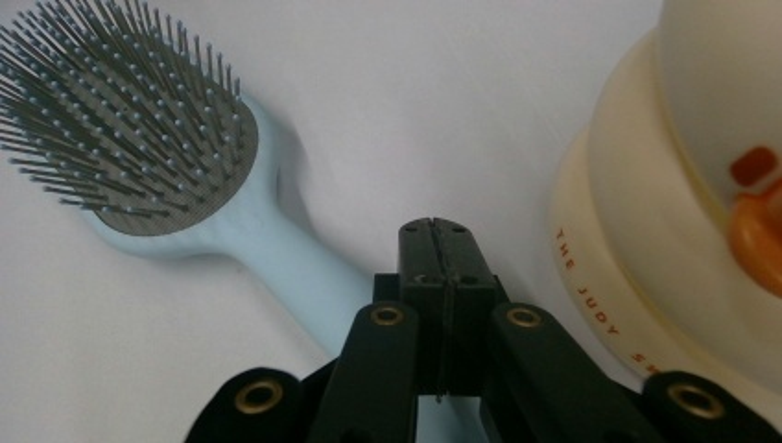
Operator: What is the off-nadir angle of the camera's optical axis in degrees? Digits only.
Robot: 25
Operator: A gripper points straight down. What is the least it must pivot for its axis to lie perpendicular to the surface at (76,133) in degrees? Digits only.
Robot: 21
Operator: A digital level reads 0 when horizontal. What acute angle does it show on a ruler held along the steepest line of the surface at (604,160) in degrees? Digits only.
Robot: 86
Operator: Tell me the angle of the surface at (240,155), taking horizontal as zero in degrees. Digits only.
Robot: 23
